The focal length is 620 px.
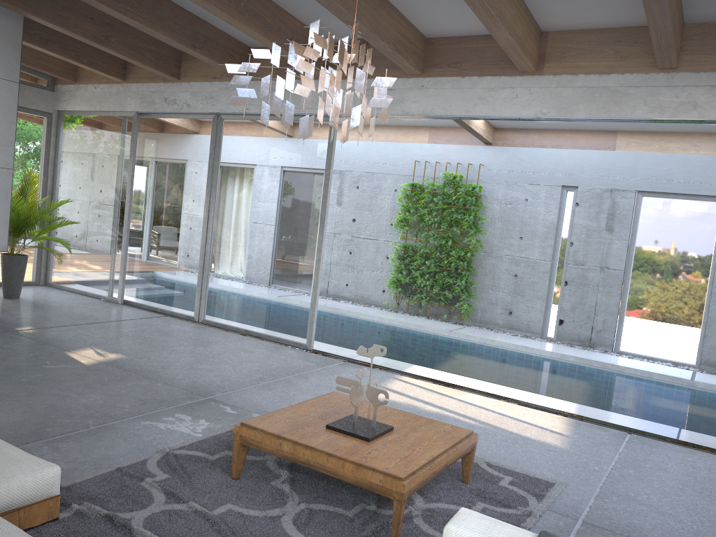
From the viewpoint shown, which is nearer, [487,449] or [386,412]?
[386,412]

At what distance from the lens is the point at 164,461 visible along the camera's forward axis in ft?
12.3

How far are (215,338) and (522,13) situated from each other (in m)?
4.80

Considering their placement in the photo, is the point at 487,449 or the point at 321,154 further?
the point at 321,154

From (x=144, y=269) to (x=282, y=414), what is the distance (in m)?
5.67

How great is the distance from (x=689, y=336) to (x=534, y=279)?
2.37 metres

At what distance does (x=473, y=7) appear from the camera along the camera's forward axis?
15.1 ft

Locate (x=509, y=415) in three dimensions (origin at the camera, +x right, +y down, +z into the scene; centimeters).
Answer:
(136, 132, 557)

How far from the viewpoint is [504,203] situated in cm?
1032

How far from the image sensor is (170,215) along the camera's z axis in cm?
850

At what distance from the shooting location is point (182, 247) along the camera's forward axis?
839 centimetres

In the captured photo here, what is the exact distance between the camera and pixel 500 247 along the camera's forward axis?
1036 centimetres

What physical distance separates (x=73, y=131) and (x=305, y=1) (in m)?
5.22

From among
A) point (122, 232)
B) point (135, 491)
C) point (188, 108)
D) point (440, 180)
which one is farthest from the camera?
point (440, 180)

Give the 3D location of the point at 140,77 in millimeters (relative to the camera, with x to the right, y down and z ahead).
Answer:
(-2987, -2631, 8531)

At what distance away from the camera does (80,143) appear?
9336 mm

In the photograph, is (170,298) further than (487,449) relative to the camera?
Yes

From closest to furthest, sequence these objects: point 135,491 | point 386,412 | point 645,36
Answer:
point 135,491 → point 386,412 → point 645,36

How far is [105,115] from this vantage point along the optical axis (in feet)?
29.7

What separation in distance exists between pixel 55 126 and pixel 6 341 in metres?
4.70

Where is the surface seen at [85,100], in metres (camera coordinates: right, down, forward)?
(-4.03, -2.49, 9.18)

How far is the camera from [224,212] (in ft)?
26.2

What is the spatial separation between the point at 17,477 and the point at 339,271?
9.34 m
